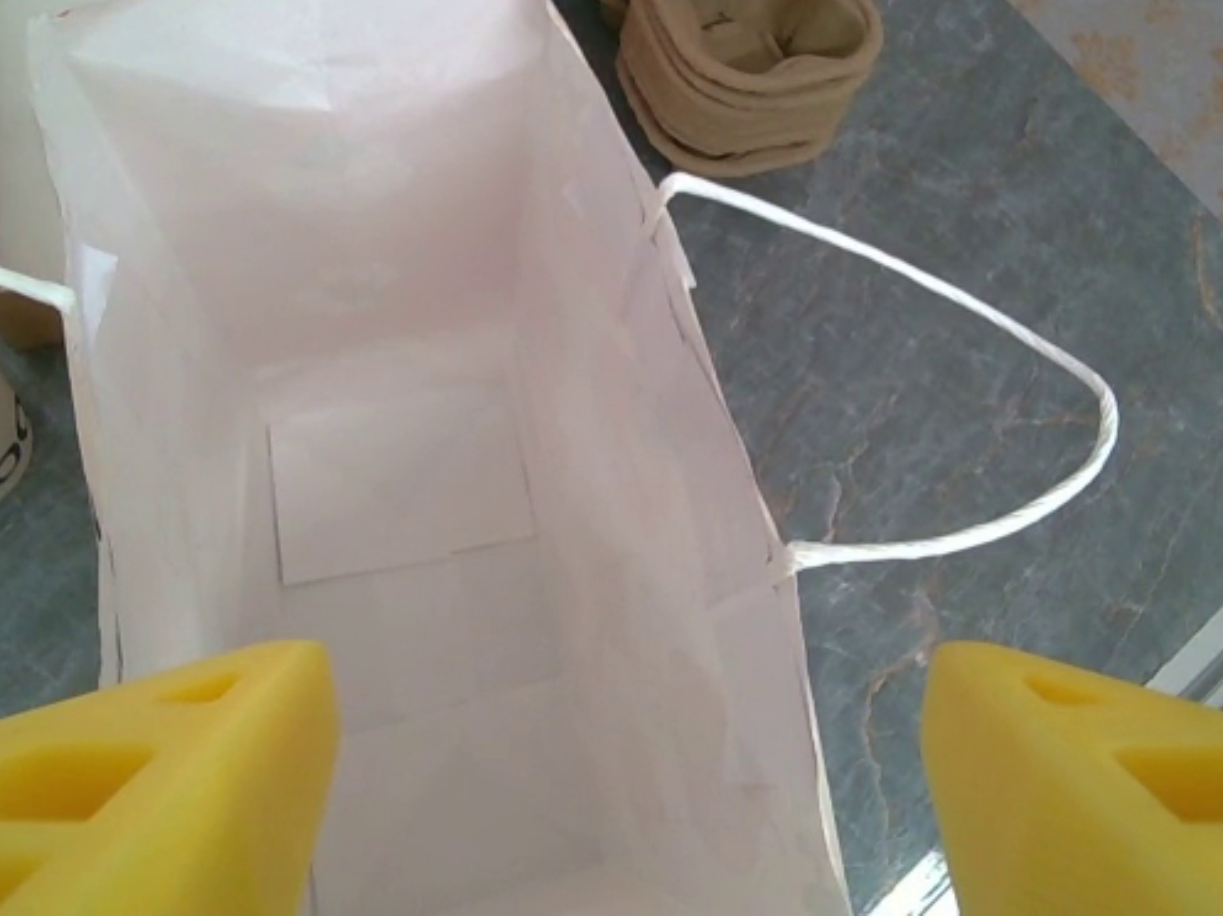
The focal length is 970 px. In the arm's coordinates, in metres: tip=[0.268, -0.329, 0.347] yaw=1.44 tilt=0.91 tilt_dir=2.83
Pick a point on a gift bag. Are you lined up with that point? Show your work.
Gift bag: at (409, 353)
Going straight down, the gripper lands at: (456, 762)
Gap right in the picture ≈ -0.031 m
Gap up in the picture ≈ 0.158 m
Picture right, in the arm's axes = (cos(yaw), sin(yaw)) = (cos(1.44), sin(1.44)) = (0.130, 0.991)
Picture up, in the arm's axes = (-sin(yaw), cos(yaw)) = (-0.991, 0.130)
Move = gap right · picture right + gap up · picture up = -0.031 · (0.130, 0.991) + 0.158 · (-0.991, 0.130) = (-0.161, -0.010) m
Target = tip + move = (0.268, -0.329) + (-0.161, -0.010) = (0.107, -0.339) m
Distance to move = √((-0.161)² + (-0.010)²) = 0.161 m
Lined up (within 0.02 m)? 0.161 ≥ 0.02, so no
